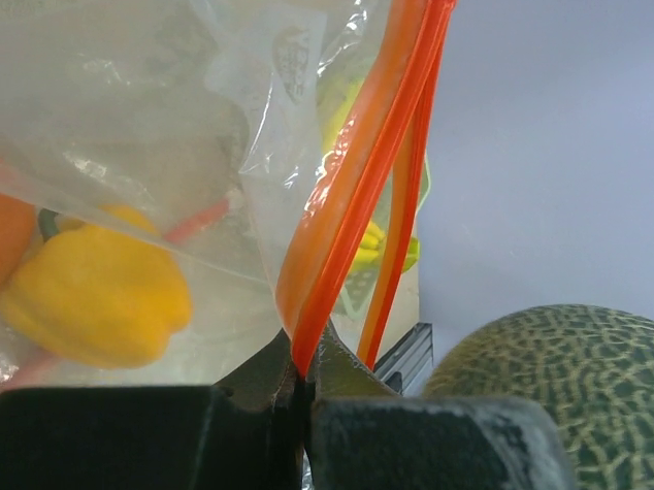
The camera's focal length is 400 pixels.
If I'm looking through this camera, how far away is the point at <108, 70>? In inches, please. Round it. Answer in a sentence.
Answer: The camera is separated from the point at <108, 70> by 11 in.
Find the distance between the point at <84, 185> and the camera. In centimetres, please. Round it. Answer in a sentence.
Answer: The z-distance from the camera to the point at <84, 185> is 26 cm.
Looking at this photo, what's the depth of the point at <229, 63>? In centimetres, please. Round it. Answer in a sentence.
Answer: The point at <229, 63> is at a depth of 33 cm.
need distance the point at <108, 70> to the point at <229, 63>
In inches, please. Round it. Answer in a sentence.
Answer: distance from the point at <108, 70> to the point at <229, 63> is roughly 4 in
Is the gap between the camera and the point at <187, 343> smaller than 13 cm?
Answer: nope
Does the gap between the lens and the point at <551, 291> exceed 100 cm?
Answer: nope
